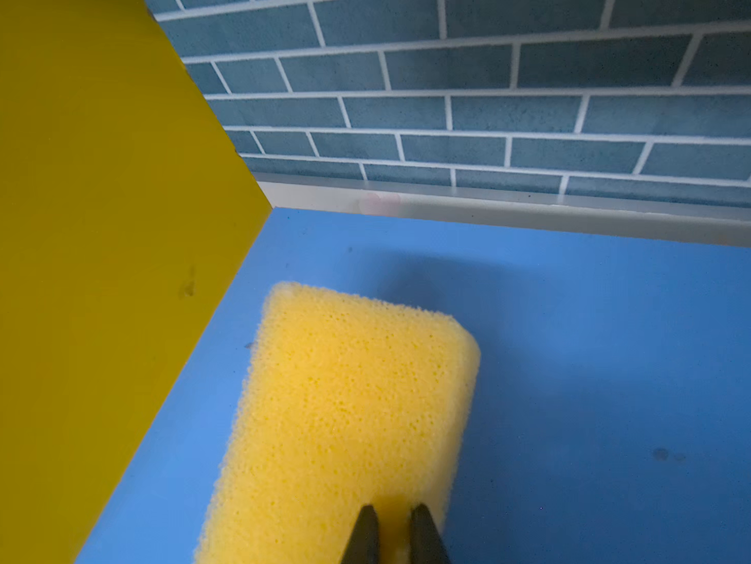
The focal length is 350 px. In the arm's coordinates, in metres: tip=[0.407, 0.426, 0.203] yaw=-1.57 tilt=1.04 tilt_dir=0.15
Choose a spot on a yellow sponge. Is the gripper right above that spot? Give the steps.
Yellow sponge: at (342, 417)
Spot straight below the gripper: (386, 522)
Error right in the picture ≈ -0.012 m
Error up in the picture ≈ 0.026 m
Picture right, in the arm's axes = (cos(yaw), sin(yaw)) = (cos(-1.57), sin(-1.57)) = (0.001, -1.000)
Picture up, in the arm's axes = (-sin(yaw), cos(yaw)) = (1.000, 0.001)
Move = error right * picture right + error up * picture up = -0.012 * (0.001, -1.000) + 0.026 * (1.000, 0.001) = (0.026, 0.012) m
Goal = tip + move = (0.407, 0.426) + (0.026, 0.012) = (0.433, 0.438) m
Distance to move = sqrt(0.026^2 + 0.012^2) = 0.029 m
Lined up (within 0.02 m)? 0.029 >= 0.02, so no
